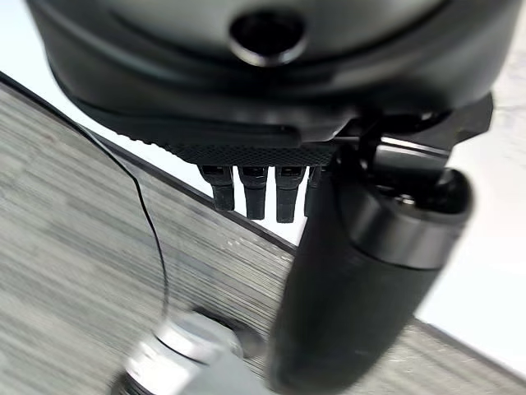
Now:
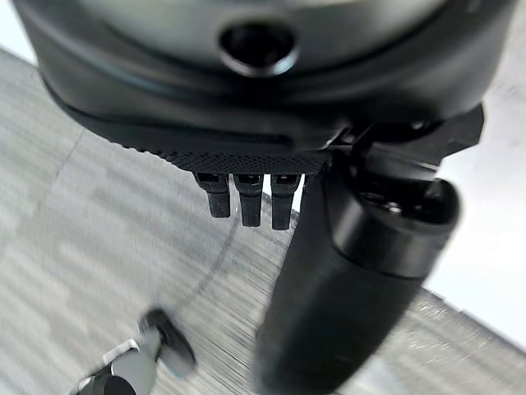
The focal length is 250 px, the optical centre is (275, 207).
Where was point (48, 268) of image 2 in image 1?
out of view
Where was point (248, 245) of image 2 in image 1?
[242, 280]
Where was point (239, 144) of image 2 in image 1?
on the gripper
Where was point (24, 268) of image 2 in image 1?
out of view
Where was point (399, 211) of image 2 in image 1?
on the gripper
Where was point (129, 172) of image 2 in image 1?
[99, 194]
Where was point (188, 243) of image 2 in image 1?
[172, 279]
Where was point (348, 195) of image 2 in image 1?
on the gripper
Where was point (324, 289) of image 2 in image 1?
on the gripper
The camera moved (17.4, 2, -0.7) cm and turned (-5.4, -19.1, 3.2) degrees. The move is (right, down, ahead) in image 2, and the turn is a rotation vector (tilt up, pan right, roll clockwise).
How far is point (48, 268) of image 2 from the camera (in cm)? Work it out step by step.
Same point in image 1: out of view, so can't triangulate
Depth by eye: about 61.4 cm
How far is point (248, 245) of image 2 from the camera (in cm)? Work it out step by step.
Same point in image 1: (242, 280)
Lens distortion: small
Corrected for the turn = (242, 280) rotated by (5.4, 19.1, -3.2) degrees = (330, 255)
Shift in x = 330 - 248 = 82 px
Pixels from centre = 330 - 275 = 55 px
Depth = (focal length * move right - pixels from centre * move ahead) / shift = (250 * 17.4 - 55 * (-0.7)) / 82 = (4350 - (-38.5)) / 82 = 4388.5 / 82 = 53.5 cm
